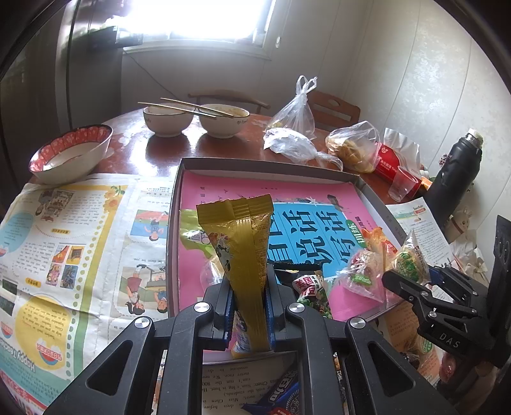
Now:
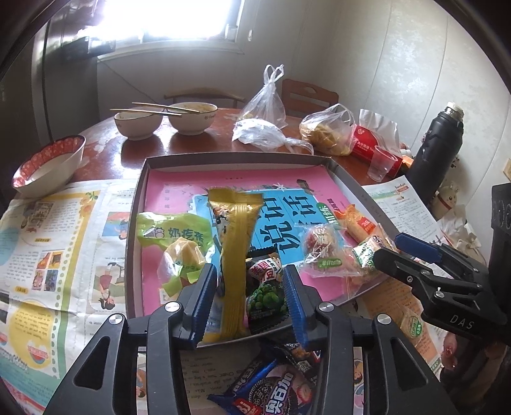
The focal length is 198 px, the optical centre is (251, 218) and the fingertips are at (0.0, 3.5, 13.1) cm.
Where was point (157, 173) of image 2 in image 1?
[192, 174]
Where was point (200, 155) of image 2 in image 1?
[236, 161]
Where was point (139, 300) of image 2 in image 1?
[176, 308]
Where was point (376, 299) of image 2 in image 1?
[395, 317]
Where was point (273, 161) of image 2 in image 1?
[306, 174]
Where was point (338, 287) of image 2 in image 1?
[362, 304]
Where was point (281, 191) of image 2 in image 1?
[313, 206]
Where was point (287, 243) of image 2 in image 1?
[321, 258]
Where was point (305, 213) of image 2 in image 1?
[335, 229]
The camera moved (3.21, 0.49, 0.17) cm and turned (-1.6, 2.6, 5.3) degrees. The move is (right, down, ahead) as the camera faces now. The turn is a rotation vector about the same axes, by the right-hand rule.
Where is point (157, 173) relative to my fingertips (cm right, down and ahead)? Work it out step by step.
Match in image 1: (192, 174)
Lens distortion: too large to triangulate
Estimated depth ≈ 23.6 cm
Right of the camera ≈ -12.5 cm
Down from the camera ≈ -6.0 cm
From the fingertips = (right, down, depth) − fingertips = (-12.5, -6.0, 23.6) − (0.0, 3.5, 13.1) = (-12.5, -9.5, 10.5) cm
Is that point where the fingertips would close? no
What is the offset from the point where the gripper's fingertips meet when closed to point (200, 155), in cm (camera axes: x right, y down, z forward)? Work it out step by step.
Match in image 1: (236, 161)
Lens distortion: too large to triangulate
Estimated depth ≈ 25.2 cm
Right of the camera ≈ -7.0 cm
Down from the camera ≈ -8.6 cm
From the fingertips = (right, down, depth) − fingertips = (-7.0, -8.6, 25.2) − (0.0, 3.5, 13.1) = (-7.0, -12.1, 12.1) cm
Is that point where the fingertips would close? no
